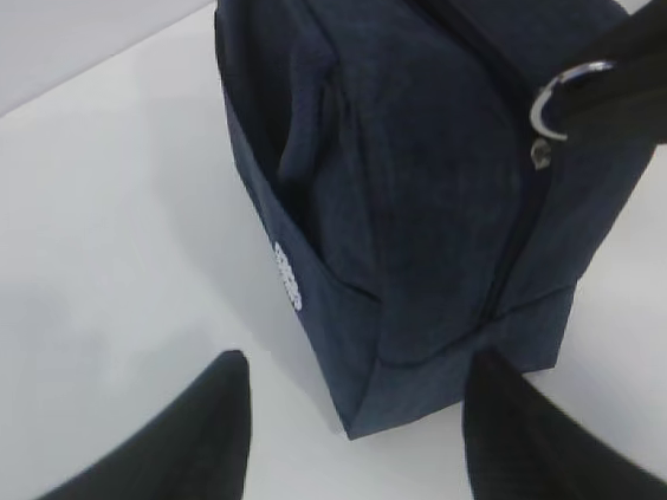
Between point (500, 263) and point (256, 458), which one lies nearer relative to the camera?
point (500, 263)

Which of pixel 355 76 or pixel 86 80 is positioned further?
pixel 86 80

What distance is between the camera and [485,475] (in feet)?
0.340

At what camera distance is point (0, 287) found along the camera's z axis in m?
0.365

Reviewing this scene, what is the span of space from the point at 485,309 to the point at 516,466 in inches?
5.44

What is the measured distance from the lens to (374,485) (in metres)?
0.287

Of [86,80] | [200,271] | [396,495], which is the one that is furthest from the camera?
[86,80]

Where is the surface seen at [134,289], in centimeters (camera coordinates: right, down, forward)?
(-12.0, 2.4, 35.7)

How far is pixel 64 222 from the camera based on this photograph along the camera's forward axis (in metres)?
0.389

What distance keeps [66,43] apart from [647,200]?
0.419 m

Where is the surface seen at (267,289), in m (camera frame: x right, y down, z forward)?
(-0.039, 0.023, 0.350)

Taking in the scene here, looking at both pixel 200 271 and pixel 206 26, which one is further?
pixel 206 26

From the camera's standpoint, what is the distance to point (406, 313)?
20.3cm

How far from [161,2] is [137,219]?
195 millimetres

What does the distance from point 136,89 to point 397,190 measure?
13.69 inches

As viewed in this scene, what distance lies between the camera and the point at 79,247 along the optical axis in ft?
1.237

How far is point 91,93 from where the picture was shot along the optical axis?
45.3cm

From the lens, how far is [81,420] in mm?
317

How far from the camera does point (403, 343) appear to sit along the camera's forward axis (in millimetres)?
218

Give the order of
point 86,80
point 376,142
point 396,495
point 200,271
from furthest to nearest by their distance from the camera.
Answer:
point 86,80 → point 200,271 → point 396,495 → point 376,142

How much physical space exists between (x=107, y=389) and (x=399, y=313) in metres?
0.198

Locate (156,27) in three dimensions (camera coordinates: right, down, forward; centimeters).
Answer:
(-14.5, -18.2, 47.9)
